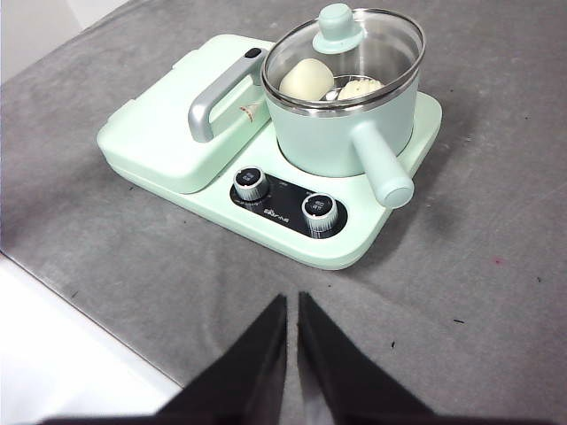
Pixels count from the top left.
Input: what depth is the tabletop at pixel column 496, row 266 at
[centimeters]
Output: approx. 38.6 cm
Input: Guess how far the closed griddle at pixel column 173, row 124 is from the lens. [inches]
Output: approx. 18.3 in
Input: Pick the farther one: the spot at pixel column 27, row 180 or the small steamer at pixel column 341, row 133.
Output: the spot at pixel column 27, row 180
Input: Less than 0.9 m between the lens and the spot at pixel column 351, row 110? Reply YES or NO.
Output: YES
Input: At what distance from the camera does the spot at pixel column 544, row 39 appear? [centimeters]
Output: approx. 59.7 cm
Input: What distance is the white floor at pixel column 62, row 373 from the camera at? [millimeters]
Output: approx. 390 mm
